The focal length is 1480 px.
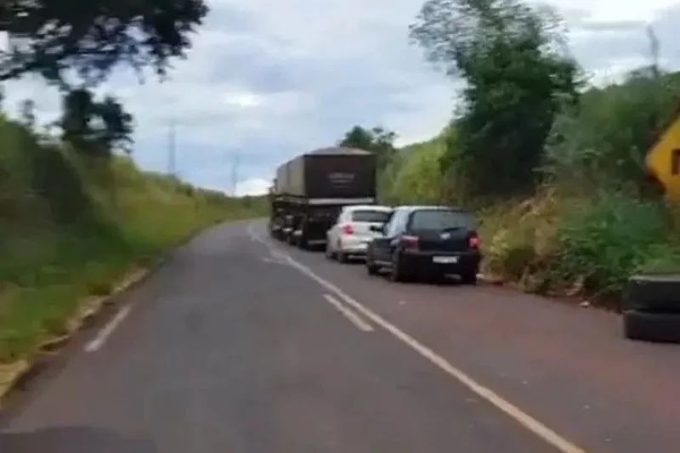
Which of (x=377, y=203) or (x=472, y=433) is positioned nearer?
(x=472, y=433)

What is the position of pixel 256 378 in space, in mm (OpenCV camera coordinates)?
(-806, 1465, 14289)

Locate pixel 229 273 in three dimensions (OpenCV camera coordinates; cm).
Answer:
(-261, 110, 3494)

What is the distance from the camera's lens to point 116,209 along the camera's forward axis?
2258 inches

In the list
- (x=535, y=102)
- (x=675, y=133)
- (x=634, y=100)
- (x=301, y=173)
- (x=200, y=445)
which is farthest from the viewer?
(x=301, y=173)

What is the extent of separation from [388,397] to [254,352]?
4.12 meters

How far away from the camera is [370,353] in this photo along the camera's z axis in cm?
1655

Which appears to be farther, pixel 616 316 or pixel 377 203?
pixel 377 203

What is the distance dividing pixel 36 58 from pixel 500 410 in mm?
28168

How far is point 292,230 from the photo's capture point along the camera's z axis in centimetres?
5481

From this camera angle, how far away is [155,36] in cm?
3984

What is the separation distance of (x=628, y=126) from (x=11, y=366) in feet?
60.6

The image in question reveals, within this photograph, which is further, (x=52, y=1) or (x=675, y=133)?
(x=52, y=1)

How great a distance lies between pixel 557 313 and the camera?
74.3 feet

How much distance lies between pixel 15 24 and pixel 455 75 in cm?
1516

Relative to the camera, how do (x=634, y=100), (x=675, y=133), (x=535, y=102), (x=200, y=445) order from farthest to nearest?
(x=535, y=102) > (x=634, y=100) > (x=675, y=133) > (x=200, y=445)

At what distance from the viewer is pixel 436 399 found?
12727 mm

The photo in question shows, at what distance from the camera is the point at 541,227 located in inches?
1165

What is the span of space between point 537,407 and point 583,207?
53.5ft

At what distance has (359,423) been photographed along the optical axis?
37.2 ft

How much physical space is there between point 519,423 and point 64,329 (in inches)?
365

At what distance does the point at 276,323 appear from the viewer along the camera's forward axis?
67.8 feet

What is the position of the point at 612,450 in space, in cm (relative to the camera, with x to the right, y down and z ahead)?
(187, 154, 1020)
